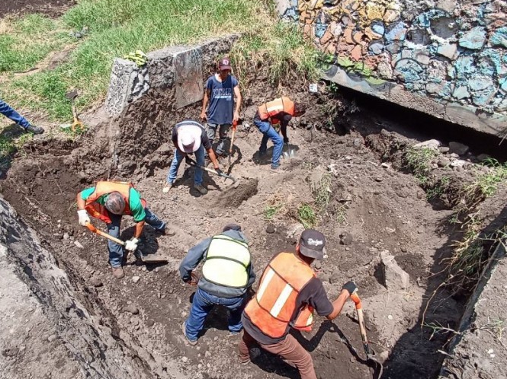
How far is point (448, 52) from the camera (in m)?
5.441
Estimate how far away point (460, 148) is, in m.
5.875
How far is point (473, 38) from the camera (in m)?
5.184
